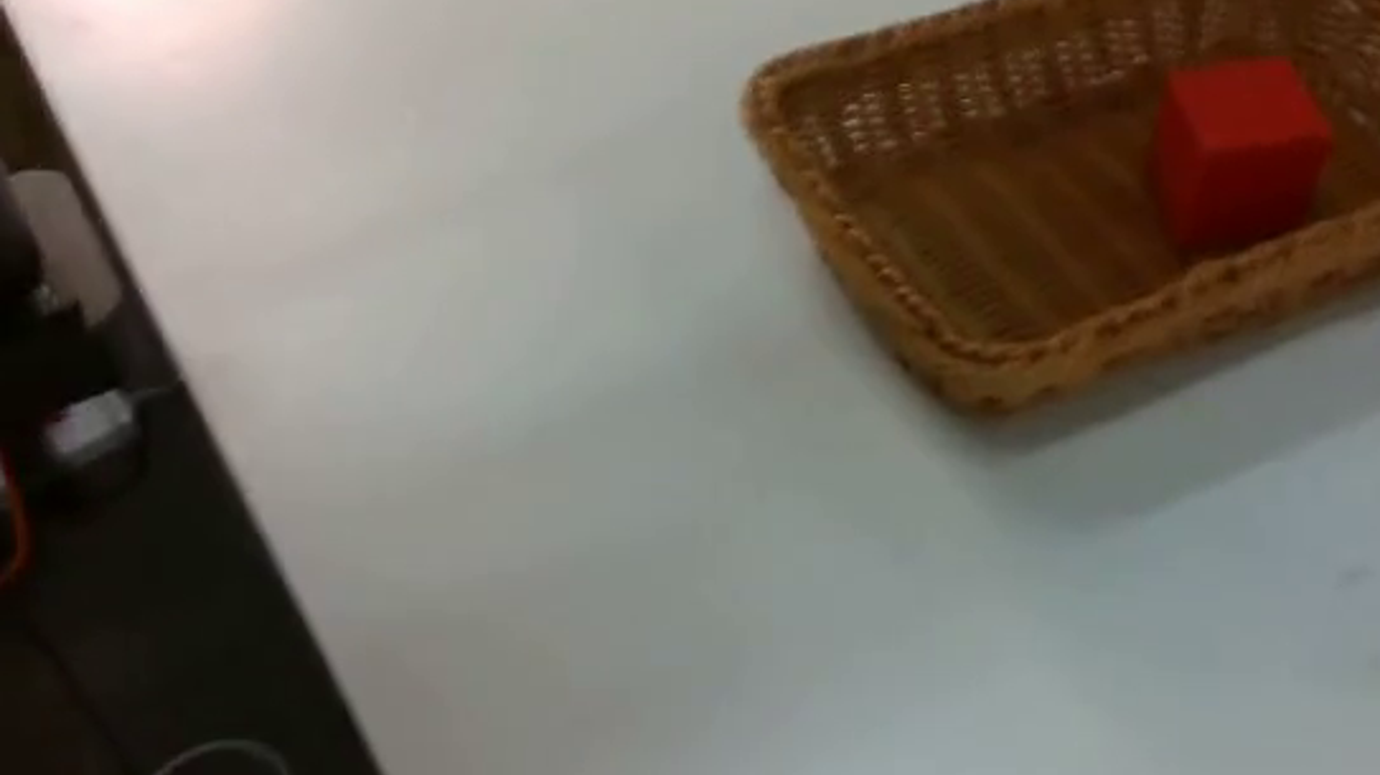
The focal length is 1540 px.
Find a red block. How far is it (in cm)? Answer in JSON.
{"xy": [1246, 135], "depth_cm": 57.3}
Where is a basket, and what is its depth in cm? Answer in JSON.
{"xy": [961, 153], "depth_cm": 65.2}
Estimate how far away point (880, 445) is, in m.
0.571
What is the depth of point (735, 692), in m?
0.503
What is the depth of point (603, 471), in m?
0.565
